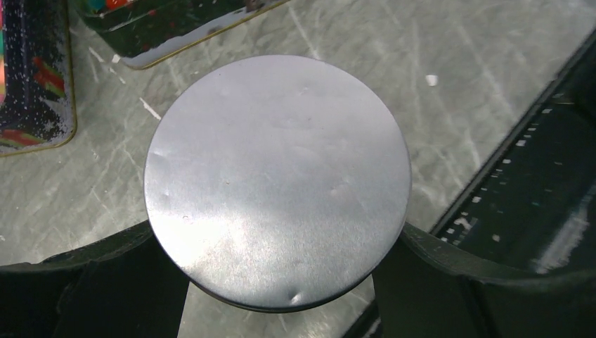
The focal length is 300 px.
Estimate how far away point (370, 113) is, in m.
0.10
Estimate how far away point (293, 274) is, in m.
0.08
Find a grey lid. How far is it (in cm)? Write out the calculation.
Pixel: (278, 177)
Opposite edges: (186, 90), (369, 273)
Size in pixels = √((369 − 186)² + (273 − 90)²) = 259 px
Real size ≈ 8.2 cm
Distance from the camera = focal length × real size / size in pixels = 300 × 8.2 / 259 = 9.5 cm
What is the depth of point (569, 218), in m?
0.22
